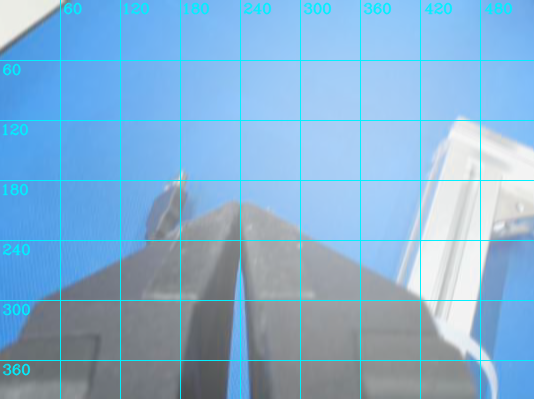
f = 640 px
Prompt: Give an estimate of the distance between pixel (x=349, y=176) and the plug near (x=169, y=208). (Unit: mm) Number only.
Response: 105

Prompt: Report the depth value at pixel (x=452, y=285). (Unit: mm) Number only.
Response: 269

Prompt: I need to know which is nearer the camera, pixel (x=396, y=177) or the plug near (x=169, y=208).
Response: plug near (x=169, y=208)

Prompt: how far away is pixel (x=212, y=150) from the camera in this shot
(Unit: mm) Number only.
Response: 319

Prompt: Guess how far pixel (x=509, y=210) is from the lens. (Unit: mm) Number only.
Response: 309

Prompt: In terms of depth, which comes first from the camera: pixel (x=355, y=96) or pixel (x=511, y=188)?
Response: pixel (x=511, y=188)

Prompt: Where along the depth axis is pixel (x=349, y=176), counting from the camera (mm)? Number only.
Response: 333

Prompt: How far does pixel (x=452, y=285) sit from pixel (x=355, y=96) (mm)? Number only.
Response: 145

